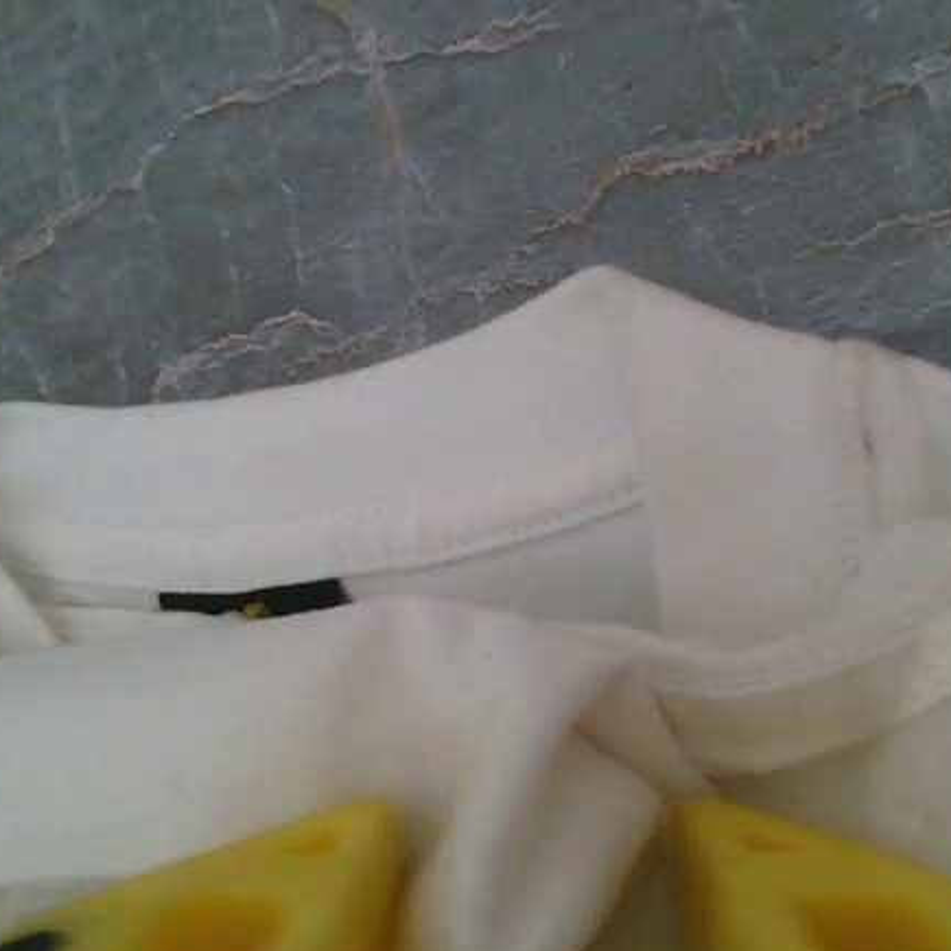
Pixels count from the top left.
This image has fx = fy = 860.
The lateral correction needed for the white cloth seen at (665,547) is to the right.
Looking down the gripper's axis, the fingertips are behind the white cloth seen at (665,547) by 2 cm.
